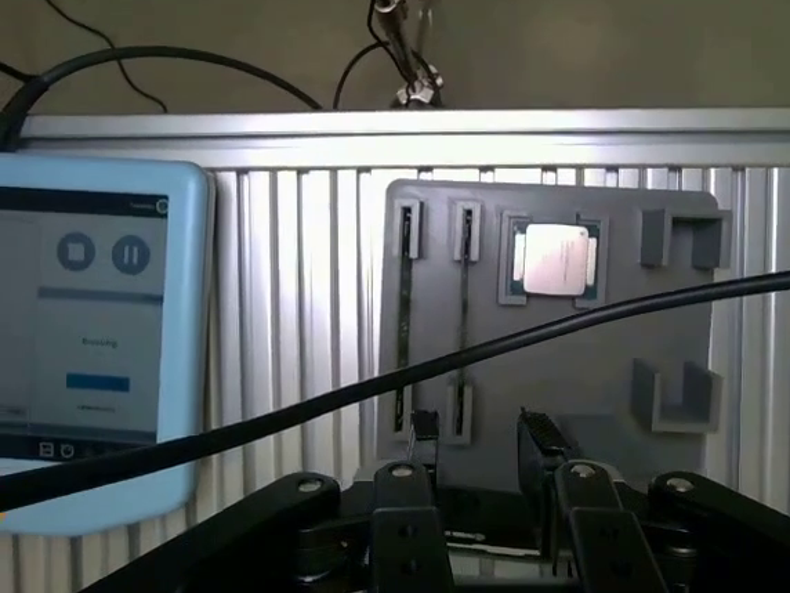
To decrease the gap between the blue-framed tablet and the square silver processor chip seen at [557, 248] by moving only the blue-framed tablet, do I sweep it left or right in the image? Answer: right
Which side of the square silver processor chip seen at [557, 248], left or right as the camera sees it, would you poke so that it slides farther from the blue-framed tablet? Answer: left
